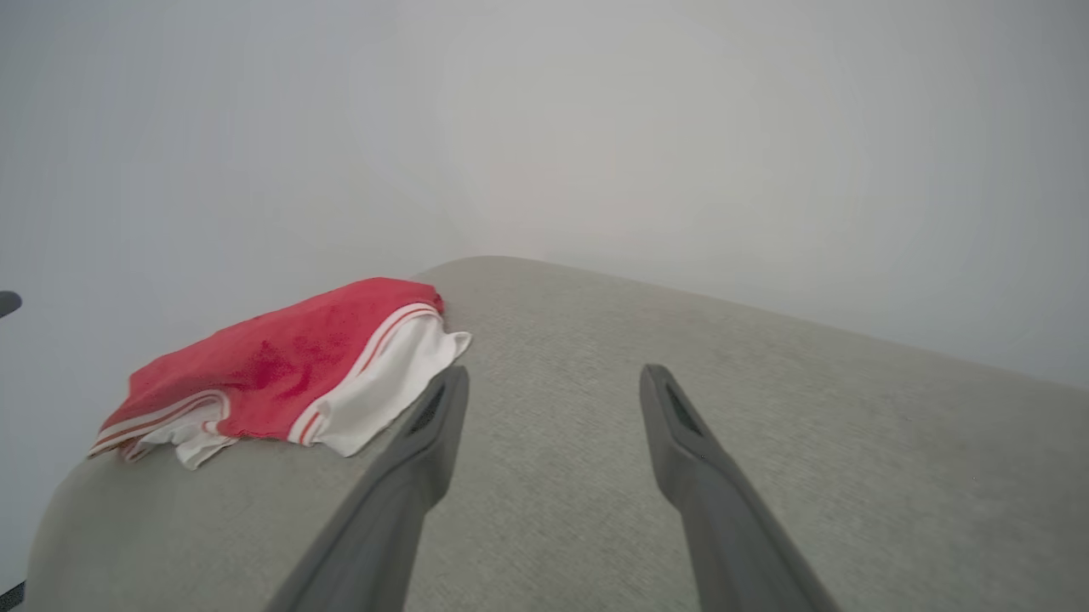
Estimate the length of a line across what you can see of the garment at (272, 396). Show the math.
Actual size ≈ 28.4 cm
Edge pixels: (120, 450), (452, 333)
Size in pixels = √((452 − 120)² + (450 − 333)²) = 352 px
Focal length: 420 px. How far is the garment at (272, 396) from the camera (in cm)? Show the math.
Distance = focal length × actual size / size in pixels = 420 × 28.4 / 352 = 33.9 cm
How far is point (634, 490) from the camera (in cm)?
20.6
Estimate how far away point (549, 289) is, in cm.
42.3
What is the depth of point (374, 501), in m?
0.069
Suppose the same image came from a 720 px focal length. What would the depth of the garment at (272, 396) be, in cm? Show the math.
Distance = focal length × actual size / size in pixels = 720 × 28.4 / 352 = 58.1 cm
